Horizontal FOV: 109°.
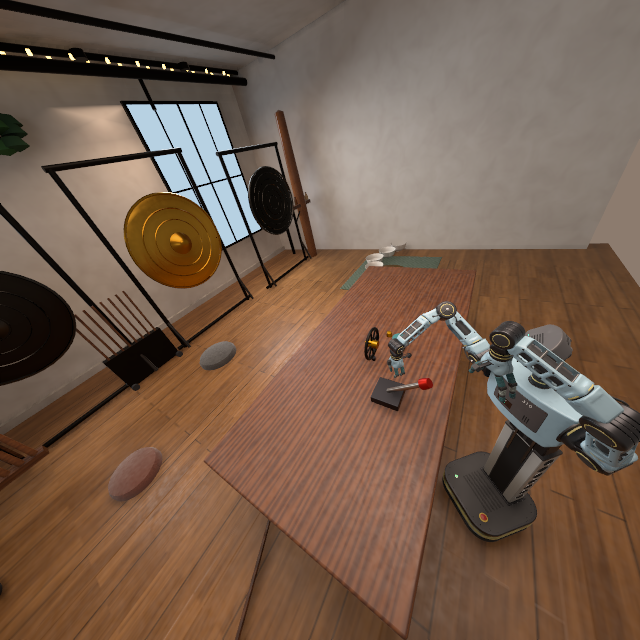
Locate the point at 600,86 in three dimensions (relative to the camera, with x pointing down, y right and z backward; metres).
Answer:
(-3.104, 3.729, -3.016)

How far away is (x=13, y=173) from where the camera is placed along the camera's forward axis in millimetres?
3171

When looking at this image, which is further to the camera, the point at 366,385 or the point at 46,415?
the point at 46,415

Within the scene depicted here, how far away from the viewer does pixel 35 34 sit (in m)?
2.786

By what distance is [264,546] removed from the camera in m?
1.767

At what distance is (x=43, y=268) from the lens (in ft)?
11.579

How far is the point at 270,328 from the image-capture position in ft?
13.583

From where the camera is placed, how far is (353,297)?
2882mm

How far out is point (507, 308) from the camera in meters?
3.251

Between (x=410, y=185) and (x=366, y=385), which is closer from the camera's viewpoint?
(x=366, y=385)

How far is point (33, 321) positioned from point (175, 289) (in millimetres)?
2629

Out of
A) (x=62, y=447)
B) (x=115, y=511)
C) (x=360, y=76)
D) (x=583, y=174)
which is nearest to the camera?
(x=115, y=511)

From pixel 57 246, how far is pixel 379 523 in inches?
218.97

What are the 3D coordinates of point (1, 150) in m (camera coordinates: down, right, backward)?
(-2.104, -3.954, -2.817)

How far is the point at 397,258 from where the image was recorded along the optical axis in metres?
5.275

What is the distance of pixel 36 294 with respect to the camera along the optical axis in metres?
2.614

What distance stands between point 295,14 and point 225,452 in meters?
6.359

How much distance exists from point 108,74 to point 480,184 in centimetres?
633.5

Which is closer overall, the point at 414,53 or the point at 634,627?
the point at 634,627

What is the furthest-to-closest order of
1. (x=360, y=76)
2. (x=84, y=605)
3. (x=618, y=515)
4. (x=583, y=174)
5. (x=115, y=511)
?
(x=360, y=76) > (x=583, y=174) > (x=115, y=511) > (x=84, y=605) > (x=618, y=515)

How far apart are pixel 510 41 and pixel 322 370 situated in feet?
17.047

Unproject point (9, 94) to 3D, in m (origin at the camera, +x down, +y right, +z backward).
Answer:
(-3.028, -4.169, -3.047)

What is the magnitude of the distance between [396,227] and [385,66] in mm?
2737
